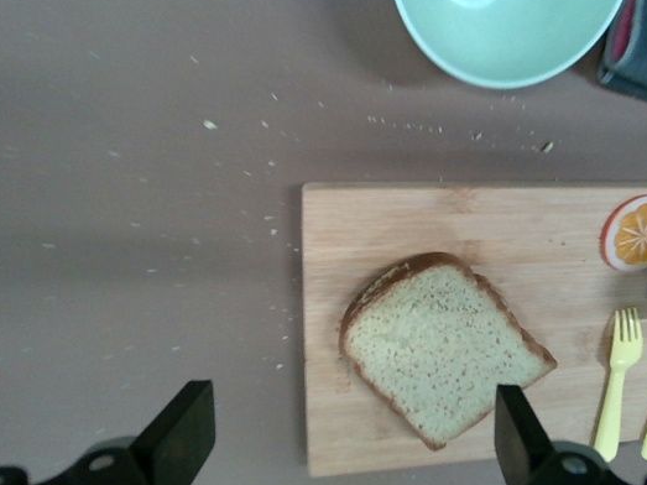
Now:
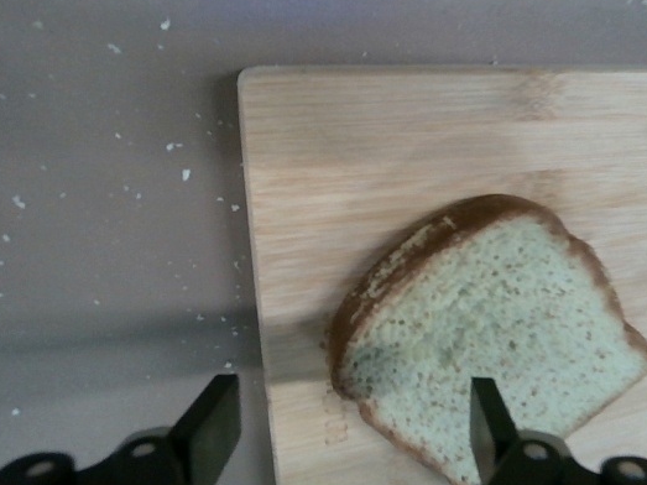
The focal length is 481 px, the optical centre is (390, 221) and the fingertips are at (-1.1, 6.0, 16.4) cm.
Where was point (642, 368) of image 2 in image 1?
[542, 368]
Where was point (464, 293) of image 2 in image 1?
[415, 306]
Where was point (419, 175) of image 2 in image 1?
[393, 239]
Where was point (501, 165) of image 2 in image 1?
[441, 236]
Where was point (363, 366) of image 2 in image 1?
[356, 341]
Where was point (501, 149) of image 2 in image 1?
[441, 228]
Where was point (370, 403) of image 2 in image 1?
[360, 364]
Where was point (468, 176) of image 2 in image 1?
[421, 241]
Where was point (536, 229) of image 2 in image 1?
[455, 273]
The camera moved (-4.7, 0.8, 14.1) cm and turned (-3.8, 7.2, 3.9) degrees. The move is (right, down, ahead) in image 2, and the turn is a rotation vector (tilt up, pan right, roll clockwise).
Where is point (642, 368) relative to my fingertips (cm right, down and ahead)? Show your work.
Match in image 1: (542, 368)
Lens distortion: small
Corrected for the turn = (542, 368) rotated by (3.8, -7.2, -3.9) degrees = (484, 322)
Shift in x = 484 − 642 = -158 px
Pixels from centre = 484 − 390 = 94 px
Depth = (focal length × move right − pixels from centre × move ahead) / shift = (481 × (-4.7) − 94 × 14.1) / (-158) = (-2260.7 − 1325.4) / (-158) = -3586.1 / (-158) = 22.7 cm
Right of the camera ≈ 12.1 cm
Down from the camera ≈ 7.0 cm
Offset = (right, down, depth) − fingertips = (12.1, 7.0, 22.7) − (-1.1, 6.0, 16.4) = (13.2, 1.0, 6.3) cm
If I closed now, would that point be between the fingertips? no
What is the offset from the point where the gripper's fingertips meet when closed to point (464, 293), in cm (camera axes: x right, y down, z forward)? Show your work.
Match in image 1: (415, 306)
Lens distortion: small
Corrected for the turn = (415, 306) rotated by (3.8, -7.2, -3.9) degrees = (359, 274)
Shift in x = 359 − 464 = -105 px
Pixels from centre = 359 − 390 = -31 px
Depth = (focal length × move right − pixels from centre × move ahead) / shift = (481 × (-4.7) − (-31) × 14.1) / (-105) = (-2260.7 − (-437.1)) / (-105) = -1823.6 / (-105) = 17.4 cm
Right of the camera = (x − centre x) × depth / focal length = (464 − 390) × 17.4 / 481 = 2.7 cm
Down from the camera = (y − centre y) × depth / focal length = (293 − 221) × 17.4 / 481 = 2.6 cm
Offset = (right, down, depth) − fingertips = (2.7, 2.6, 17.4) − (-1.1, 6.0, 16.4) = (3.8, -3.4, 1.0) cm
If I closed now, would that point be between the fingertips? no
